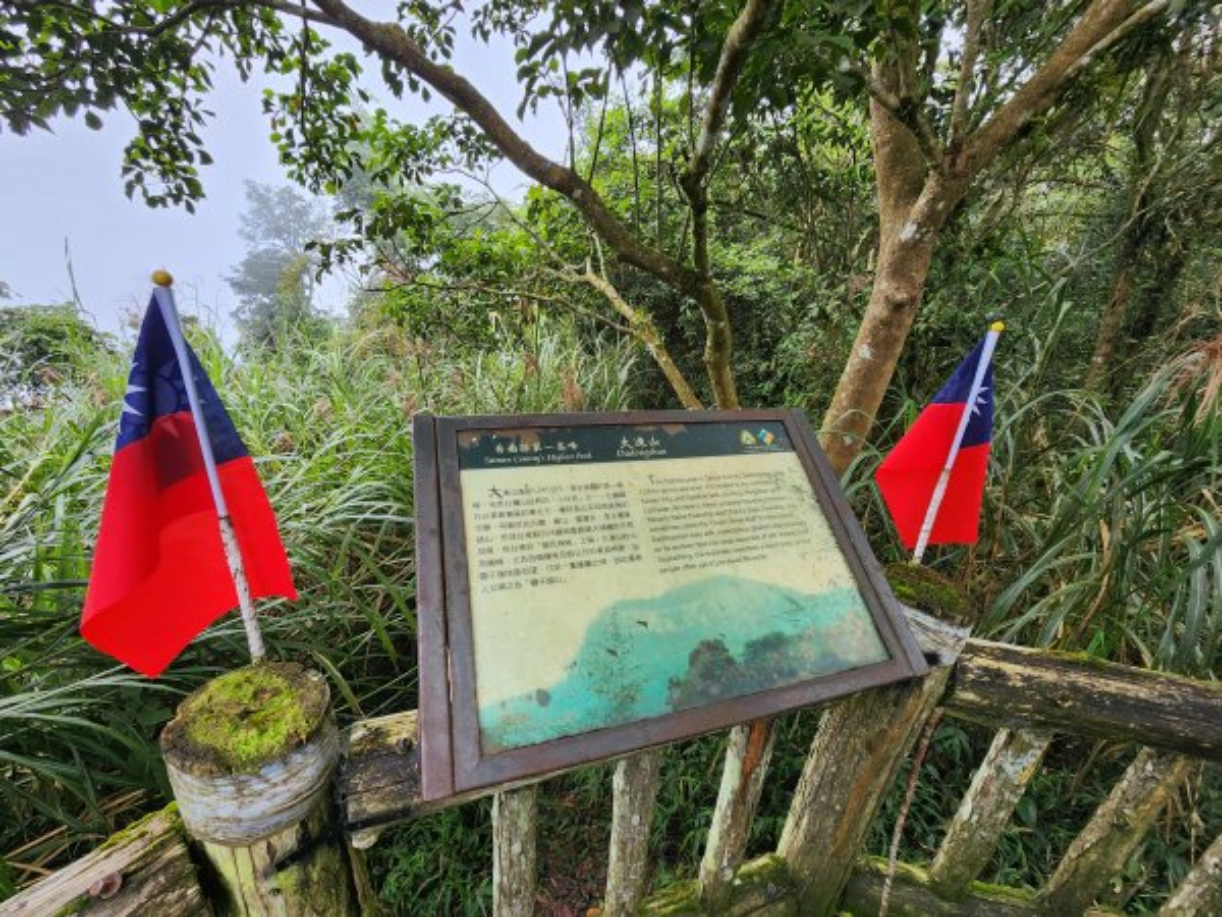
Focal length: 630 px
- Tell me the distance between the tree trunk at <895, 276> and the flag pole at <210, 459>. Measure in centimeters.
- 185.4 centimeters
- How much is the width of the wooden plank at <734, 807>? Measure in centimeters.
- 7.5 centimeters
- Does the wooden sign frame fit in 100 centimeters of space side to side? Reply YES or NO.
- YES
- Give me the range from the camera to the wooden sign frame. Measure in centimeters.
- 90.5 centimeters
